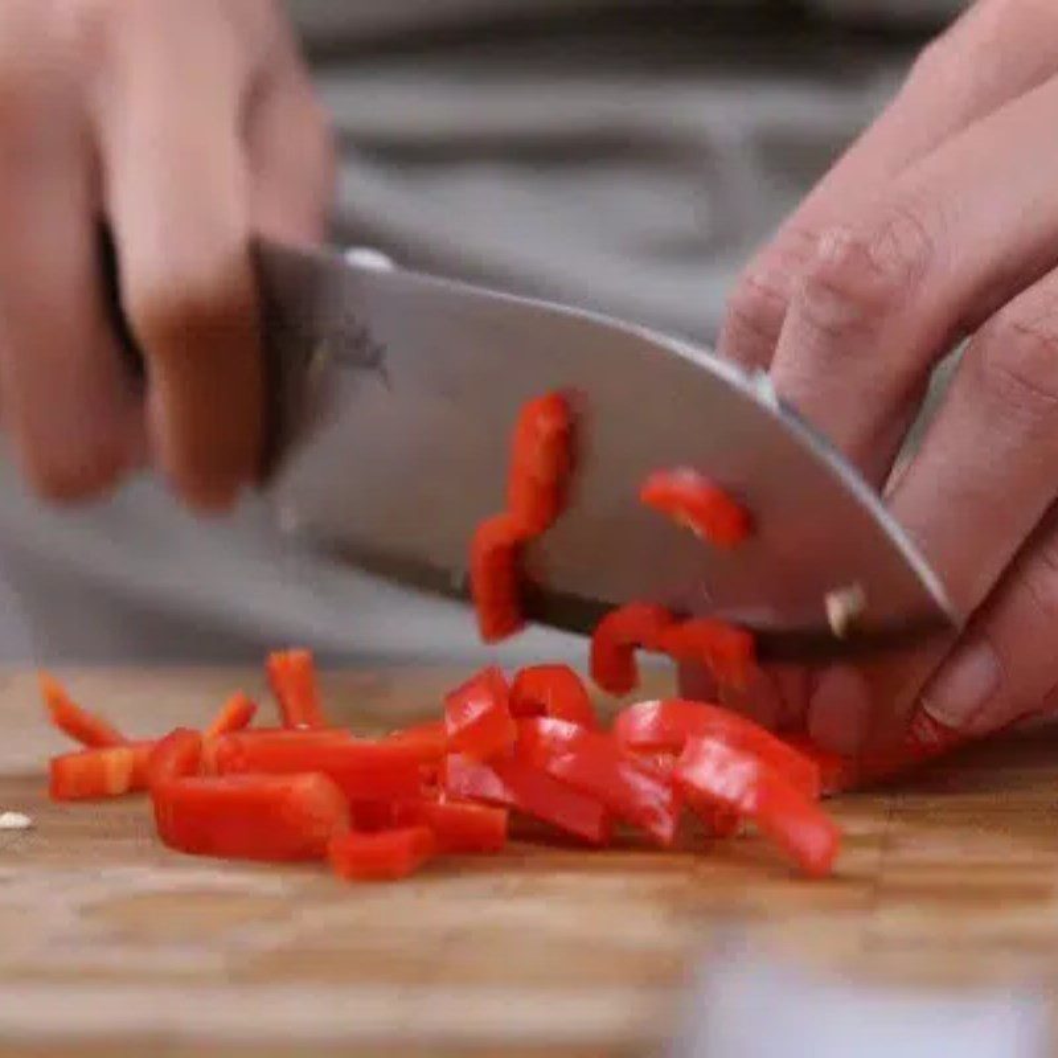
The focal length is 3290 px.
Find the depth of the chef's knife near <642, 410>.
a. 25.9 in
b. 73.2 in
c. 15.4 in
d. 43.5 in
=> a
